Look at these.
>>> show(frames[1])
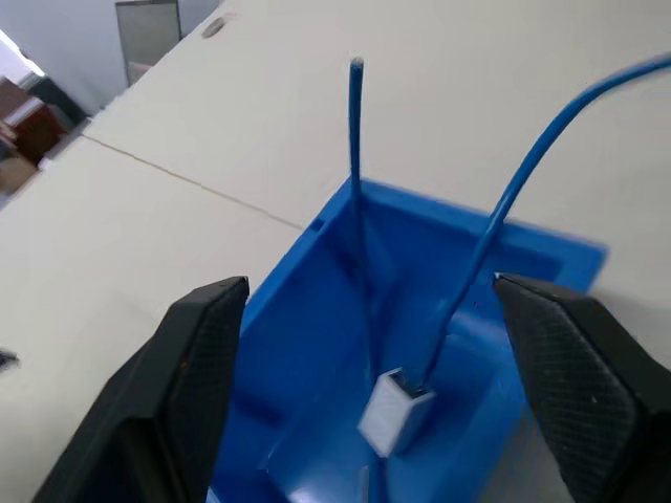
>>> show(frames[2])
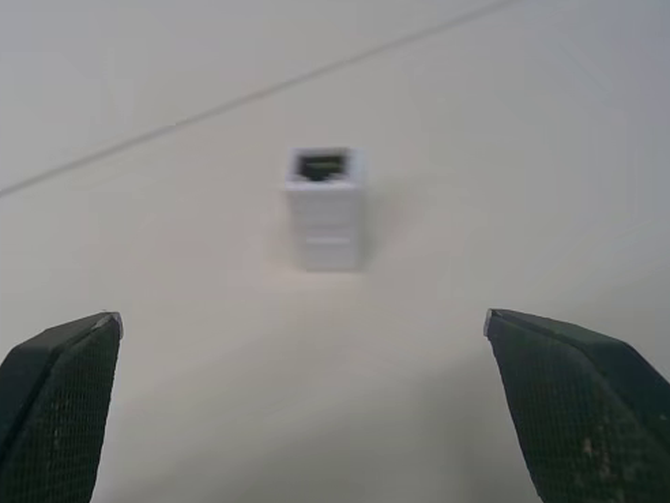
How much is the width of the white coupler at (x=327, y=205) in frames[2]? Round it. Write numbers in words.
Two centimetres.
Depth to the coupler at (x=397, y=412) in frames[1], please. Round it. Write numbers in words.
Eighteen centimetres.
